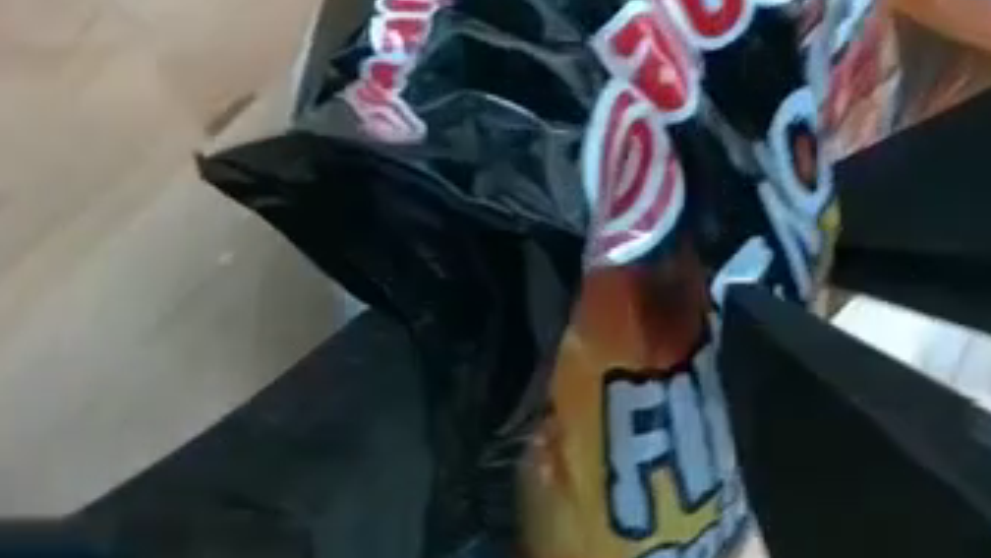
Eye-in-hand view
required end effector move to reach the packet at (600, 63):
right: 0.1cm, up: 3.0cm and forward: 0.4cm
